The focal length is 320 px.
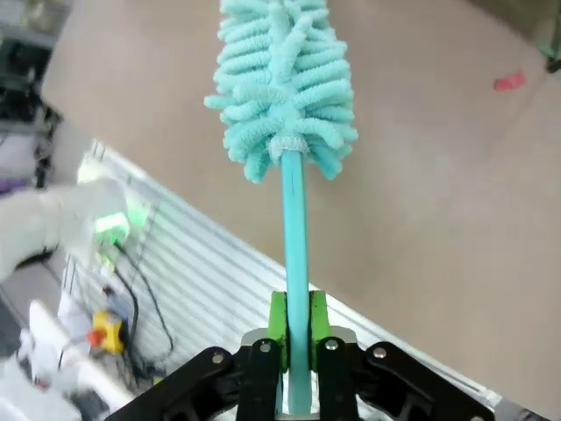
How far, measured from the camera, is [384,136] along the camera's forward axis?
33.2 centimetres

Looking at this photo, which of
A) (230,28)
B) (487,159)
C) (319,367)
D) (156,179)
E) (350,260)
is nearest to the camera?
(319,367)

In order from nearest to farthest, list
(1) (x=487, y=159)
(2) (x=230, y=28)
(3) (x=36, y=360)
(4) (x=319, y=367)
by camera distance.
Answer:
(4) (x=319, y=367) → (2) (x=230, y=28) → (1) (x=487, y=159) → (3) (x=36, y=360)

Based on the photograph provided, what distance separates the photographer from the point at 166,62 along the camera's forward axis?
0.432 m

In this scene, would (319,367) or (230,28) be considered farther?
(230,28)

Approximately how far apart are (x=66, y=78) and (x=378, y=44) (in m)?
0.619

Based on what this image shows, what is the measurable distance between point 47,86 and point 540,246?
37.57 inches

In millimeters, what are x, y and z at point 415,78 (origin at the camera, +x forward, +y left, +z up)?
(306, -158, 156)

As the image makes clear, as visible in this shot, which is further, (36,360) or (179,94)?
(36,360)

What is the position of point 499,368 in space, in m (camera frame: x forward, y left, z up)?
(0.304, -0.292, -0.192)

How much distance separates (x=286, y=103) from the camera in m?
0.125

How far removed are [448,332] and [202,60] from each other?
1.587ft

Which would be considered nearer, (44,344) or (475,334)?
(475,334)

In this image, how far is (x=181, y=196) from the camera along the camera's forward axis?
0.454 metres

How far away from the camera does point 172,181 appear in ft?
1.500

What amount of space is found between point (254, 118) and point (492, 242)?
0.312 m

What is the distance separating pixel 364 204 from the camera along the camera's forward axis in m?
0.353

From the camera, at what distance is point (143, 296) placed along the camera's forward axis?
0.699 m

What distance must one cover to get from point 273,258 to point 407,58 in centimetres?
29.2

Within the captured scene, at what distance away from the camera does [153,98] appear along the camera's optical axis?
17.71 inches

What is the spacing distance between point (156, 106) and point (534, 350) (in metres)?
0.638

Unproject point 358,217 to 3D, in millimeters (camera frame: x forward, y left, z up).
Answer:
(358, -99, 2)

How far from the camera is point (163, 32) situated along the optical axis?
42.6cm
